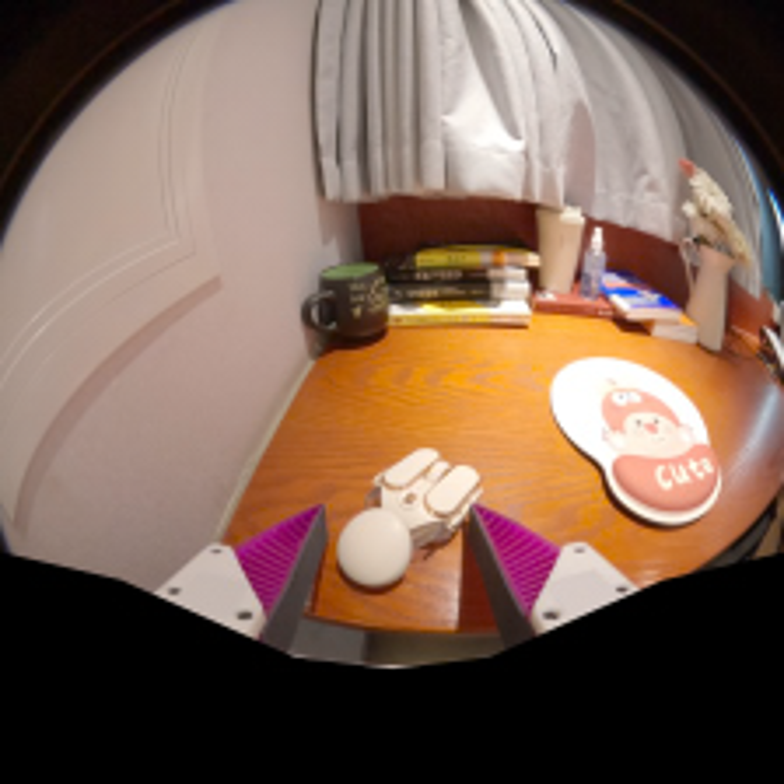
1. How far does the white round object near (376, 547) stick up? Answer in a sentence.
As it sits, the white round object near (376, 547) is 1.2 in tall.
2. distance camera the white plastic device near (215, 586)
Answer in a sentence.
In this image, the depth of the white plastic device near (215, 586) is roughly 2.8 in.
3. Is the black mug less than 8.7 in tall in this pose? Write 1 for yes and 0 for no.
1
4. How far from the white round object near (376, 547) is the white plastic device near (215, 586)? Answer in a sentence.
From the white plastic device near (215, 586) to the white round object near (376, 547) it is 4.3 in.
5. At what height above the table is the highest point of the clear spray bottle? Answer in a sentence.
Measured up from the table, the highest point of the clear spray bottle is at 5.8 in.
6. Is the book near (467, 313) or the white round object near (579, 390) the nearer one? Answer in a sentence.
Out of the book near (467, 313) and the white round object near (579, 390), closest to the camera is the white round object.
